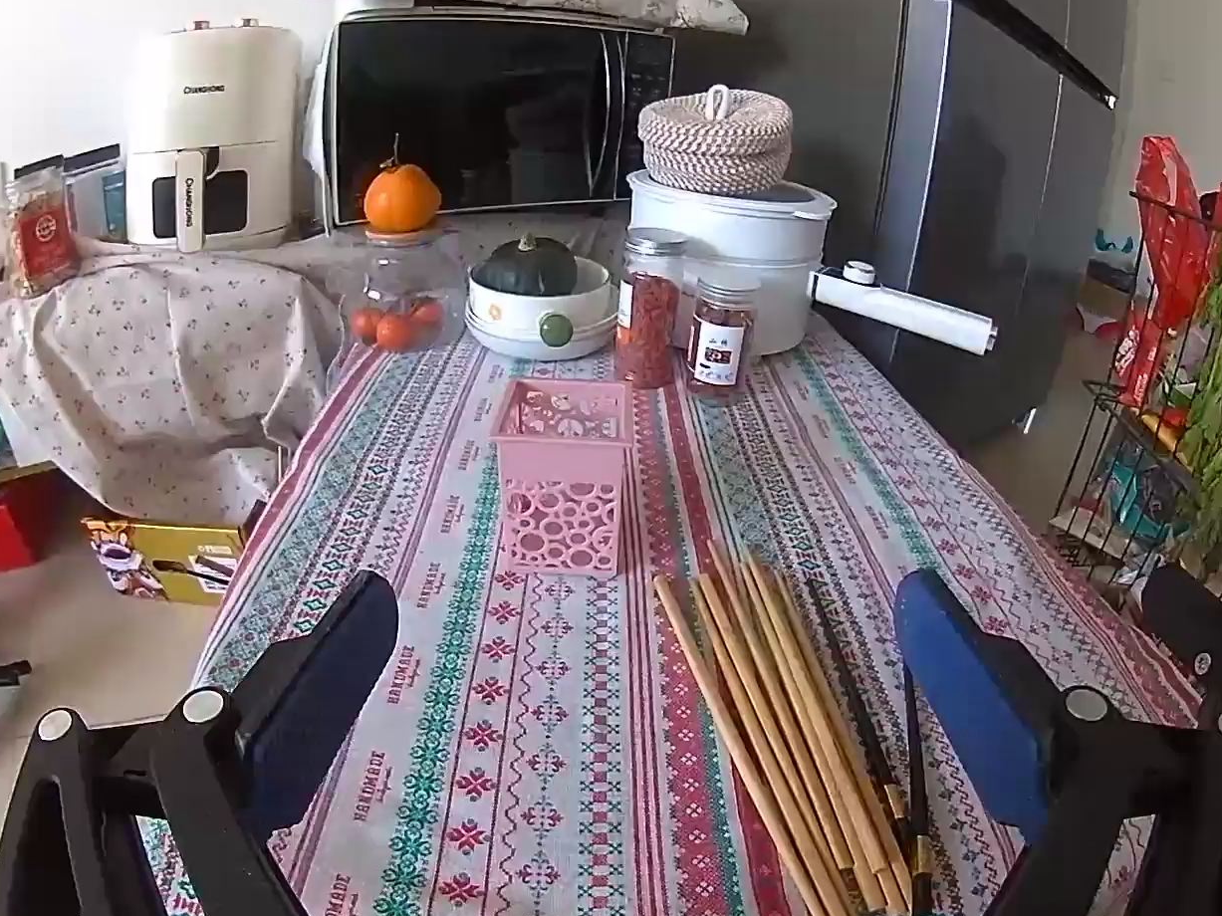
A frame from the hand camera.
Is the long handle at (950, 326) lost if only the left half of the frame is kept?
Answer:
yes
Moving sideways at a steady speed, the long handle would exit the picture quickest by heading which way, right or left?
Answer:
right
